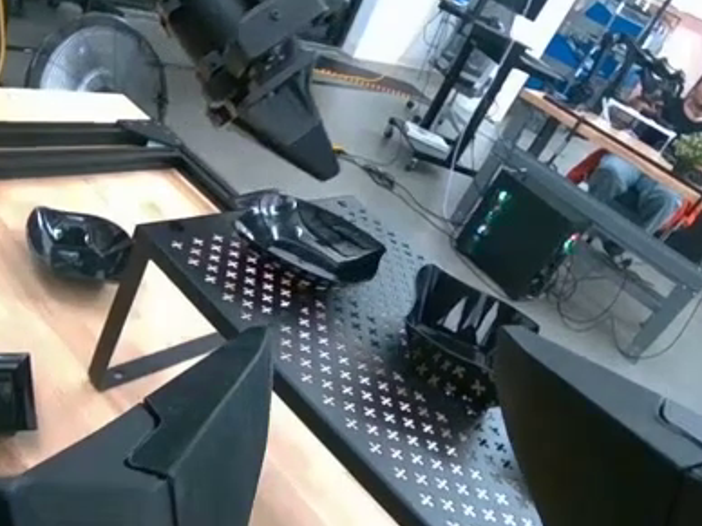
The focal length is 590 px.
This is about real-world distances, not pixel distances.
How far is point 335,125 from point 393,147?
0.418 m

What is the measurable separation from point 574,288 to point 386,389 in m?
3.133

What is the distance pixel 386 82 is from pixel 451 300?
455.9 centimetres

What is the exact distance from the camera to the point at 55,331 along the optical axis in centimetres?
42.4

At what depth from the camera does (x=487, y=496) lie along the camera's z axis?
0.286 meters

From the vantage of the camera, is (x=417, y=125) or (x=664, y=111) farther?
(x=417, y=125)

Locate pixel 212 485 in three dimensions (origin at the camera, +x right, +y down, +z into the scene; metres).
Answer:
(-0.017, 0.027, 0.071)

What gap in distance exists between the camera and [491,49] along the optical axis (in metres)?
3.391

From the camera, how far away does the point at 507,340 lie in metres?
0.101

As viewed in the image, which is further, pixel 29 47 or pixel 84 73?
pixel 29 47

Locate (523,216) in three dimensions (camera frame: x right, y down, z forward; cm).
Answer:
(84.4, -23.2, 288.6)

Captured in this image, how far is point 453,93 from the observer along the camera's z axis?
398.8 cm

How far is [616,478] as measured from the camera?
7.0 cm

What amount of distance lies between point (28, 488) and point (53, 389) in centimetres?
39.9

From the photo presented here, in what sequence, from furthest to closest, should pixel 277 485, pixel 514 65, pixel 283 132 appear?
pixel 514 65 → pixel 277 485 → pixel 283 132

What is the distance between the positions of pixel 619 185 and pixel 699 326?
1091 millimetres

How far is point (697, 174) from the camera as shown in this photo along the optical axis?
9.065 feet

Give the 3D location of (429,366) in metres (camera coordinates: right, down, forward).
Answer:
(0.045, 0.059, 0.341)

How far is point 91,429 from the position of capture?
0.375m

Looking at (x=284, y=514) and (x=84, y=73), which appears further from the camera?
(x=84, y=73)

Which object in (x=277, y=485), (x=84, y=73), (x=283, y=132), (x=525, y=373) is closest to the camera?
(x=525, y=373)

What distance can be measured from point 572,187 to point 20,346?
2.918 meters

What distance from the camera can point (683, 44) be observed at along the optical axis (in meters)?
3.620
